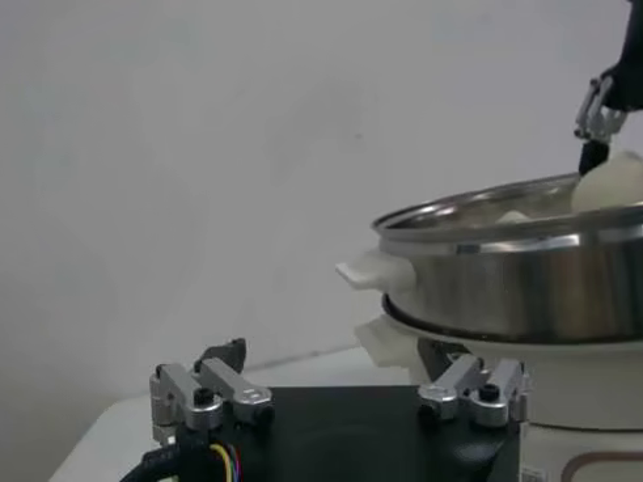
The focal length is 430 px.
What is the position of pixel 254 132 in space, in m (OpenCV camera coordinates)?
(-0.100, -0.161, 0.645)

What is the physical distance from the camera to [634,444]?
244 mm

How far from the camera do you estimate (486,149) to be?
693 mm

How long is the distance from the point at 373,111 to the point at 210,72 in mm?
249

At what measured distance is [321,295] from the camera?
68.4cm

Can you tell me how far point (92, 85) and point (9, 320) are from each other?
0.371m

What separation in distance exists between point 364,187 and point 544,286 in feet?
1.464

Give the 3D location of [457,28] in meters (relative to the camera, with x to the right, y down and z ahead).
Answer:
(0.206, -0.323, 0.665)

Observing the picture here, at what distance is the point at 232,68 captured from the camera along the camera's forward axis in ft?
2.067

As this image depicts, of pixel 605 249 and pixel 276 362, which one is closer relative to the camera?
pixel 605 249

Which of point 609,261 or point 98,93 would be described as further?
point 98,93

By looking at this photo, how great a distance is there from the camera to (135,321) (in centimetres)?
65.4

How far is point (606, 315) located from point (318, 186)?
0.474 m

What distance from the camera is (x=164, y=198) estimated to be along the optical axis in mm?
639

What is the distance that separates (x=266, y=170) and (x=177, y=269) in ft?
0.663

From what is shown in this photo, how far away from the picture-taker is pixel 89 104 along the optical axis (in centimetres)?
61.0

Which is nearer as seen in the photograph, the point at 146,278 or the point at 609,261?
the point at 609,261

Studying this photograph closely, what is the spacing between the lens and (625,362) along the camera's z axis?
24.0 cm

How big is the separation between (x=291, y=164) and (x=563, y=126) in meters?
0.442

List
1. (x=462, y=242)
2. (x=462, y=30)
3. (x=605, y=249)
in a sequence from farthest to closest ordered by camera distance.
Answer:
(x=462, y=30) > (x=462, y=242) > (x=605, y=249)

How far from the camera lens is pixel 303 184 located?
0.662m

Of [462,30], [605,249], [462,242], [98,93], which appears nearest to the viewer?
[605,249]

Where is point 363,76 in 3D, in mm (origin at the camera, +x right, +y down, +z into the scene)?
(63, -247, 656)
